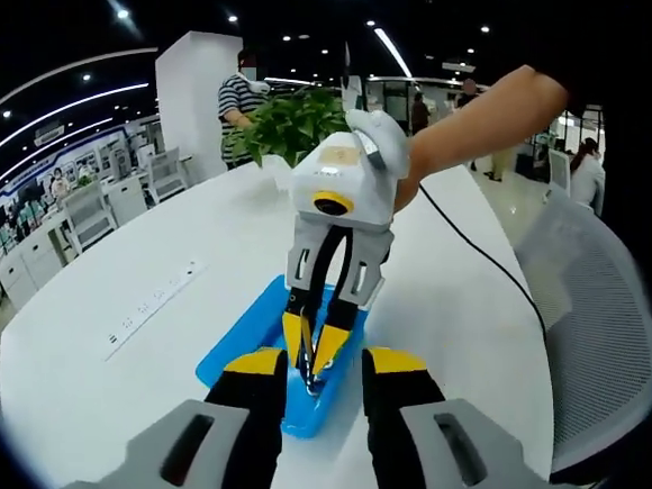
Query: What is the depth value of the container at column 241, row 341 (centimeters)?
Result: 23.0
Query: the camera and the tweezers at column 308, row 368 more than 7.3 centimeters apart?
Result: Yes.
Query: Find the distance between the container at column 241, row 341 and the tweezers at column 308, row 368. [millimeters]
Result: 92
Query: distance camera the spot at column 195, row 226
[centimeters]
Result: 58.0
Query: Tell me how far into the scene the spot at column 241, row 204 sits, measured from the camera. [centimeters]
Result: 68.9
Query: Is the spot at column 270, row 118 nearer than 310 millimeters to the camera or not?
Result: No.
